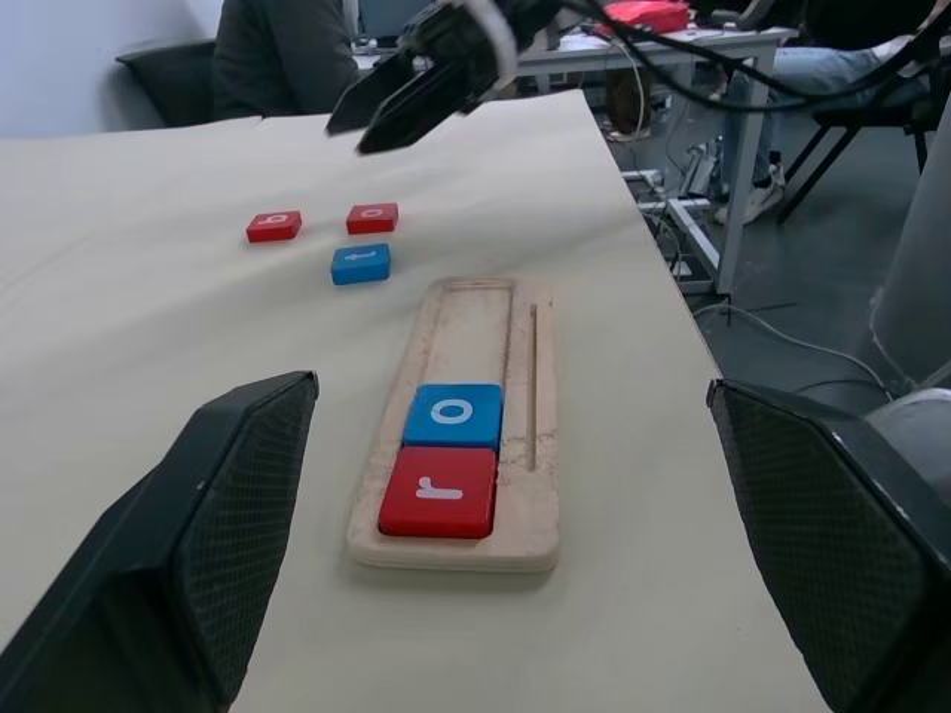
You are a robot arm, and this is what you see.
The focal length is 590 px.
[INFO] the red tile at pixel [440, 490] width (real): 3.0 cm
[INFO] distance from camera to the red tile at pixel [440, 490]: 16.2 cm
